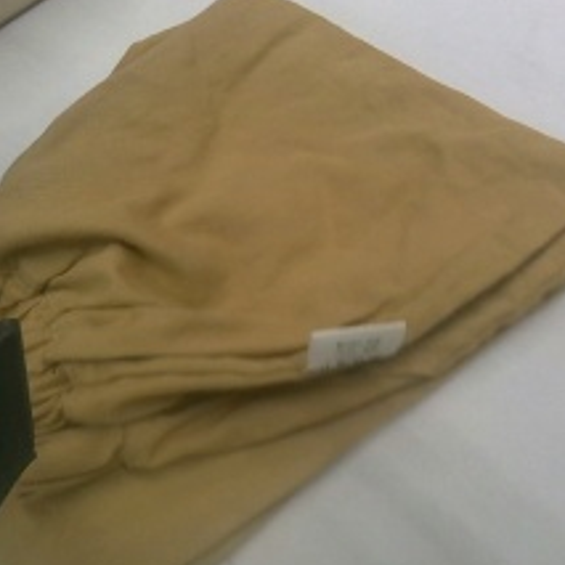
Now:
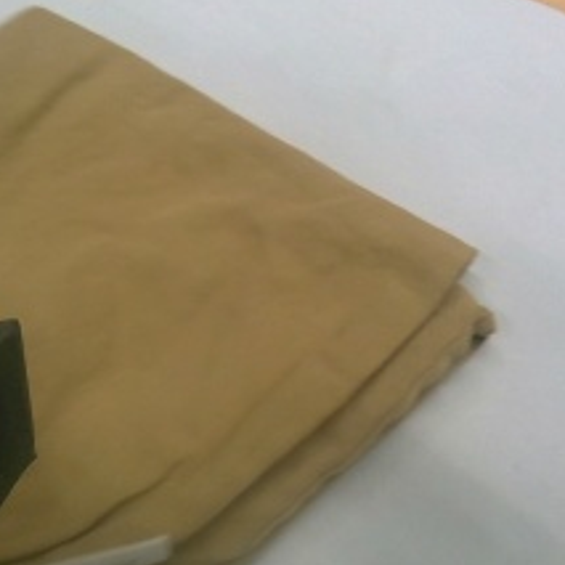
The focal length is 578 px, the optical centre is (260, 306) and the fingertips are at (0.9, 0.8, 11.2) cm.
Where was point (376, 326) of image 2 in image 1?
[539, 217]
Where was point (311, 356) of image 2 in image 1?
[487, 236]
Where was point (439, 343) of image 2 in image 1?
out of view
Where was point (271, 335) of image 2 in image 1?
[452, 222]
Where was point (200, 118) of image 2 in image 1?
[381, 68]
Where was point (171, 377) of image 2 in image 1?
[373, 249]
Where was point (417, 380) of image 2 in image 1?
out of view
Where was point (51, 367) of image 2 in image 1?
[281, 238]
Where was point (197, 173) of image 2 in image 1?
[381, 109]
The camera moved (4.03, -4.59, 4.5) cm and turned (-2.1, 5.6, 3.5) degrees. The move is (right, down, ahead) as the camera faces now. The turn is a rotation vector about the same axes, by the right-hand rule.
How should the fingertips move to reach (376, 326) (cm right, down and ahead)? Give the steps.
Match in image 1: (539, 217)
Lens distortion: small
With the camera's turn undone = (539, 217) rotated by (2.1, -5.6, -3.5) degrees = (468, 185)
Shift in y = 185 − 326 = -141 px
Pixels from centre = 185 − 306 = -121 px
Depth = (focal length × move down − pixels from centre × move ahead) ÷ shift = (578 × (-4.59) − (-121) × 4.5) ÷ (-141) = (-2653.02 − (-544.5)) ÷ (-141) = -2108.52 ÷ (-141) = 15.0 cm
Right of the camera = (x − centre x) × depth ÷ focal length = (376 − 260) × 15.0 ÷ 578 = 3.0 cm
Down from the camera = (y − centre y) × depth ÷ focal length = (326 − 306) × 15.0 ÷ 578 = 0.5 cm
Offset = (right, down, depth) − fingertips = (3.0, 0.5, 15.0) − (0.9, 0.8, 11.2) = (2.1, -0.3, 3.8) cm
Is that point where the fingertips would close? no
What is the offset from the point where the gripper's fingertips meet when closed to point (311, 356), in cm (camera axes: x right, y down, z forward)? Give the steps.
Match in image 1: (487, 236)
Lens distortion: small
With the camera's turn undone = (487, 236) rotated by (2.1, -5.6, -3.5) degrees = (420, 205)
Shift in y = 205 − 356 = -151 px
Pixels from centre = 205 − 306 = -101 px
Depth = (focal length × move down − pixels from centre × move ahead) ÷ shift = (578 × (-4.59) − (-101) × 4.5) ÷ (-151) = (-2653.02 − (-454.5)) ÷ (-151) = -2198.52 ÷ (-151) = 14.6 cm
Right of the camera = (x − centre x) × depth ÷ focal length = (311 − 260) × 14.6 ÷ 578 = 1.3 cm
Down from the camera = (y − centre y) × depth ÷ focal length = (356 − 306) × 14.6 ÷ 578 = 1.3 cm
Offset = (right, down, depth) − fingertips = (1.3, 1.3, 14.6) − (0.9, 0.8, 11.2) = (0.4, 0.5, 3.4) cm
Is that point where the fingertips would close? no
